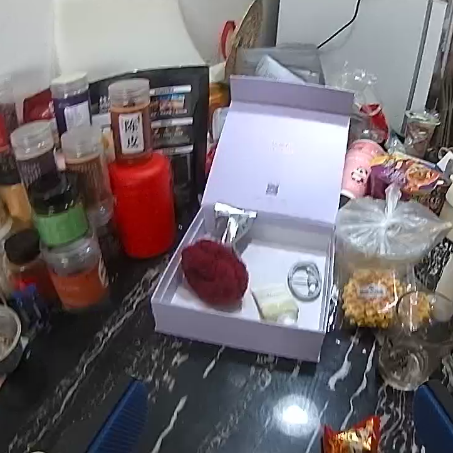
Planning a pinch grasp: is the red knitted flower narrower than the 70 mm finger gap? Return JSON.
=> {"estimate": false}
Which is farther away in this picture, the red knitted flower or the lilac gift box? Return JSON.
=> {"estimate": "lilac gift box"}
Please tell me the depth of the red bottle as seen from the camera. Give it in millimeters. Return JSON.
=> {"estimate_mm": 515}
